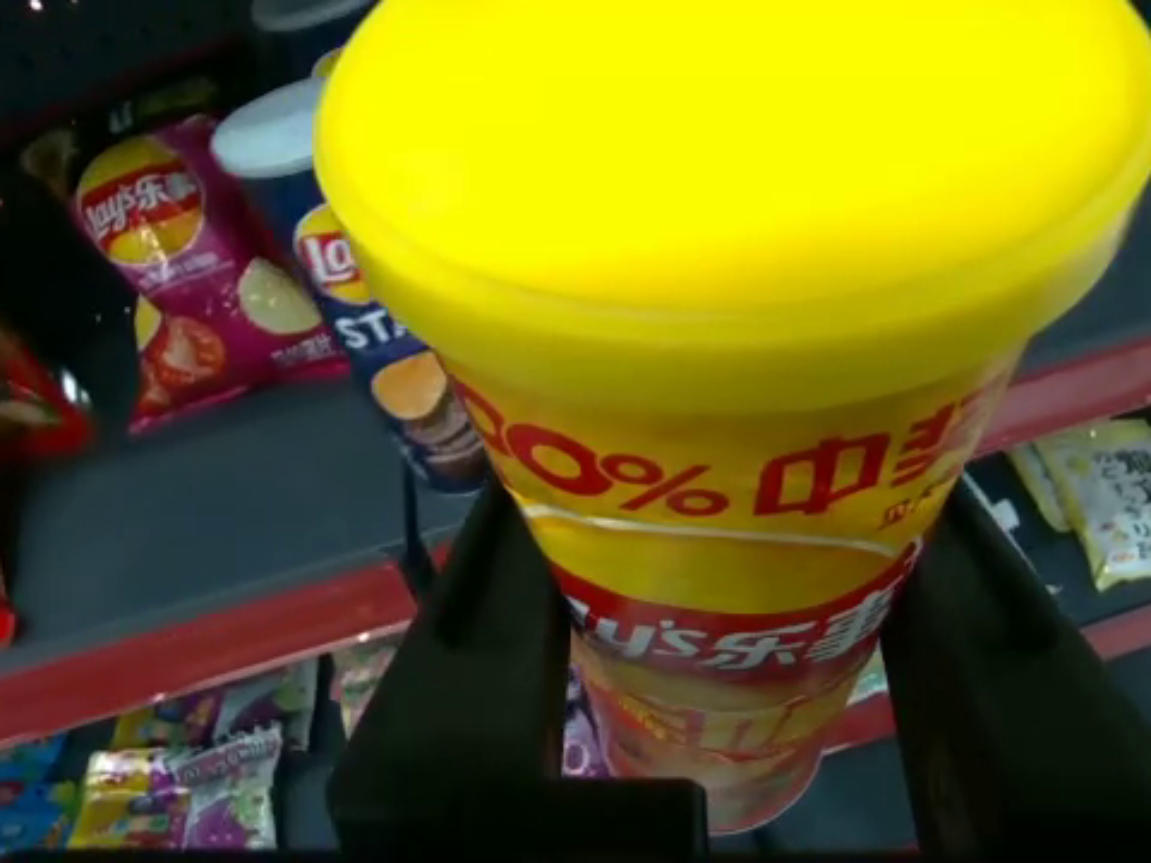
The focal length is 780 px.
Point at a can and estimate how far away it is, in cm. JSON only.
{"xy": [260, 145], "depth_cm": 28.4}
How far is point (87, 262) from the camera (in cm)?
57.5
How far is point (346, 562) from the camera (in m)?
0.413
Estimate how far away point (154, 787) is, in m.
0.774
